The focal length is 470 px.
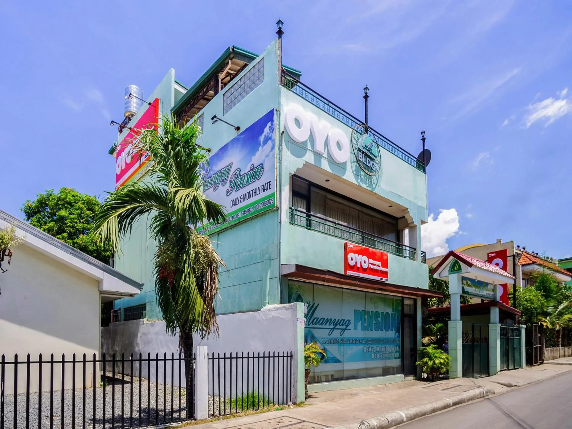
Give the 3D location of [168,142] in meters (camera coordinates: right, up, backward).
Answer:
(-2.31, 1.42, -9.20)

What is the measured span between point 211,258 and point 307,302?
505cm

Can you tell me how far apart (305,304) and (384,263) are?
13.0 feet

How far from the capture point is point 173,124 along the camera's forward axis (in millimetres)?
9383

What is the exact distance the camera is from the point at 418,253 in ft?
60.3

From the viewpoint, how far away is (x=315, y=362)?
38.6 ft

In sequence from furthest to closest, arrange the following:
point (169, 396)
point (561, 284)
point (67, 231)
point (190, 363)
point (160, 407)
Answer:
point (561, 284), point (67, 231), point (169, 396), point (160, 407), point (190, 363)

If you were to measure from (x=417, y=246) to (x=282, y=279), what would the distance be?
26.1ft

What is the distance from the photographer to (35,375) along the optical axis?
1323 cm

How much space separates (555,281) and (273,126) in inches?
921

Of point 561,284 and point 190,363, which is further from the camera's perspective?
point 561,284

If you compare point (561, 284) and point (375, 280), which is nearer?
point (375, 280)

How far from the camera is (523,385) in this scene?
1574cm

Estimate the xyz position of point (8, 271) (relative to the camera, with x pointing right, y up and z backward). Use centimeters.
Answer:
(-778, -159, -1305)

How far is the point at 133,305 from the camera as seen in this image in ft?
69.7

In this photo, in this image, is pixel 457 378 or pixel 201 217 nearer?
pixel 201 217

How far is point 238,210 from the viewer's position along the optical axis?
47.5 feet

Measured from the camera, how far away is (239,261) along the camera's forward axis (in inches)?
561

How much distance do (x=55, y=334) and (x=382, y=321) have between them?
10.5 m

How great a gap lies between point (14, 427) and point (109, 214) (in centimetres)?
371

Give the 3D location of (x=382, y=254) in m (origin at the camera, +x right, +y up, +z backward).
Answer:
(3.29, -1.37, -15.94)

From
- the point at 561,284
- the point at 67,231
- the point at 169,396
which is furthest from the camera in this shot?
the point at 561,284

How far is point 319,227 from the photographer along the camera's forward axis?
15.2 m
